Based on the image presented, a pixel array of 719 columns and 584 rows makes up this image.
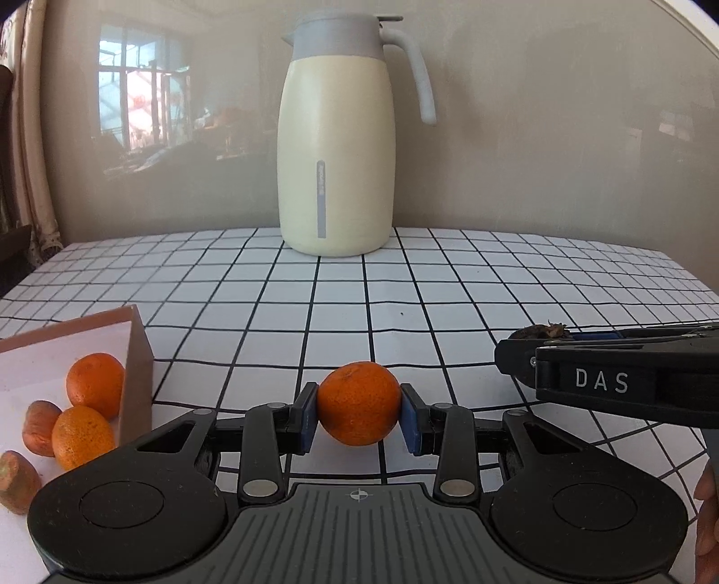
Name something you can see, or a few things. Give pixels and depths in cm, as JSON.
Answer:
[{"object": "tangerine", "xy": [358, 403], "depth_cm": 12.8}, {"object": "matt brown cardboard box", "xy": [137, 360], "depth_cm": 16.6}, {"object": "tabletop", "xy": [450, 288], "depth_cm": 31.6}, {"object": "matt cream jug", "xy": [335, 157], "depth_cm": 30.5}]

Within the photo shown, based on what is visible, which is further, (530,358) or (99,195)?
(99,195)

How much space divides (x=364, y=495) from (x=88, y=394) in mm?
173

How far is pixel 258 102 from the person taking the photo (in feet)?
1.274

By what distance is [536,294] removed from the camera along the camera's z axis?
0.309 meters

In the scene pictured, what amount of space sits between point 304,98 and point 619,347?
32.9 centimetres

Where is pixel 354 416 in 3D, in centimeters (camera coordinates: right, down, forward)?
(-0.2, 4.1, 12.7)

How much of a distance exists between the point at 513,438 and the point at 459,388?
0.426 ft

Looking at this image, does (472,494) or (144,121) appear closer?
(472,494)

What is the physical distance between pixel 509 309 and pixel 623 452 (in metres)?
0.166

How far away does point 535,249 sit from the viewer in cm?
41.3

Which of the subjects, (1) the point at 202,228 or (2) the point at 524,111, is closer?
(2) the point at 524,111

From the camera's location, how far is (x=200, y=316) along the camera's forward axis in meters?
0.265

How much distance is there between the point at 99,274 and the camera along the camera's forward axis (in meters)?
0.333

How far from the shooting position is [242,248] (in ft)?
1.268

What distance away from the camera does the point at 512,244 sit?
424 mm

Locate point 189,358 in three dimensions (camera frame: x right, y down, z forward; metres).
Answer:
(-0.123, 0.034, 0.220)

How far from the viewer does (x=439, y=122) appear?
408 millimetres
